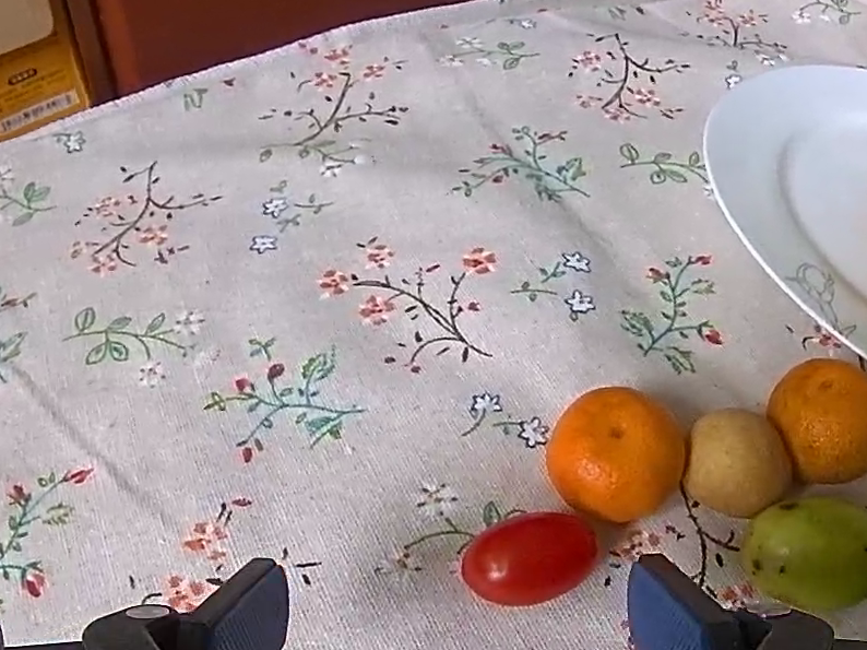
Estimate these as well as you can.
**Question:** If the cherry tomato seen at x=526, y=558 tows the tan fruit seen at x=736, y=463 behind it, which way is the pair heading in the image, right or left?
**Answer:** left

**Question:** Would it be a mistake to describe the cherry tomato seen at x=526, y=558 as being to the right of the tan fruit seen at x=736, y=463 in this photo?
**Answer:** yes

